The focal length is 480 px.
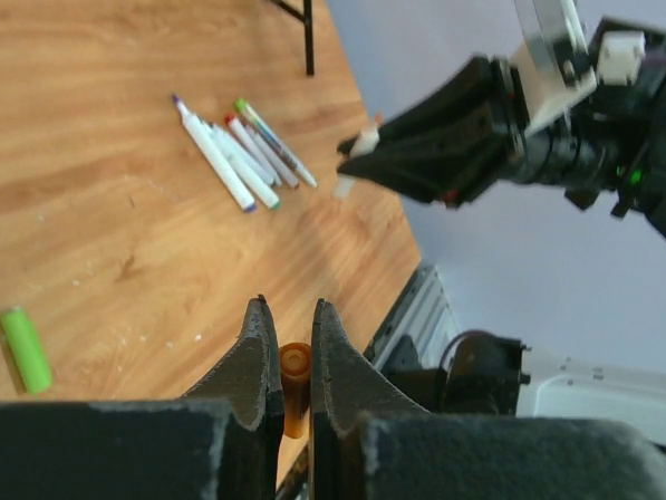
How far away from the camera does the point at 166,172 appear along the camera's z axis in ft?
1.13

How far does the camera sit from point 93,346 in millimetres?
264

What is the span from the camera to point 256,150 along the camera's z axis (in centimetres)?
43.7

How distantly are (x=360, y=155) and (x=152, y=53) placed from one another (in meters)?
0.18

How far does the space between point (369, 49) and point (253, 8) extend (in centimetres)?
27.2

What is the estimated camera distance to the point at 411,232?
0.76 m

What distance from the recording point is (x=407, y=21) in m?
0.71

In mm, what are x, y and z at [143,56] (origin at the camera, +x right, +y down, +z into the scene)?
(-142, -145, 351)

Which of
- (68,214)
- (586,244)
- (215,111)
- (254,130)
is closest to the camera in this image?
(68,214)

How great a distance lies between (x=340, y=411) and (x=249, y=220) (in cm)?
35.6

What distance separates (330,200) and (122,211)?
28.7 centimetres

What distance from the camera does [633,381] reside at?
1.495 ft

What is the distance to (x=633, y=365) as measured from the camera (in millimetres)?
757

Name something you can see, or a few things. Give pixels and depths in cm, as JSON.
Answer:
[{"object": "green cap", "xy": [27, 348], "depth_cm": 22.4}]

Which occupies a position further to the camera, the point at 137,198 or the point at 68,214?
the point at 137,198

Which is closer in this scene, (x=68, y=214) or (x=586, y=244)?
(x=68, y=214)

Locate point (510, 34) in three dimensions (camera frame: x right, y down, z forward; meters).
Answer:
(0.239, -0.293, 0.667)

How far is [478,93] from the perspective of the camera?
32.4 cm
